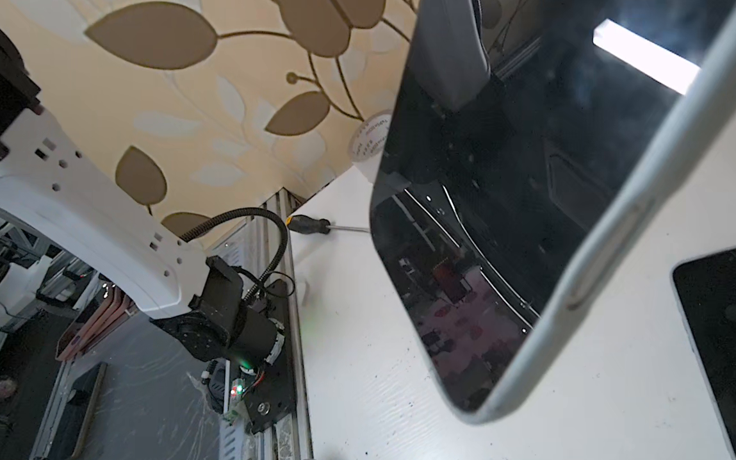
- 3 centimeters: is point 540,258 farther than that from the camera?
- yes
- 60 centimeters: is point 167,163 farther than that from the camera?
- yes
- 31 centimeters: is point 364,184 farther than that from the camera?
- yes
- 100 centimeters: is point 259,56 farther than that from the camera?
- no
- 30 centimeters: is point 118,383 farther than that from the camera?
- yes
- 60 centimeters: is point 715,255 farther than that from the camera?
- no
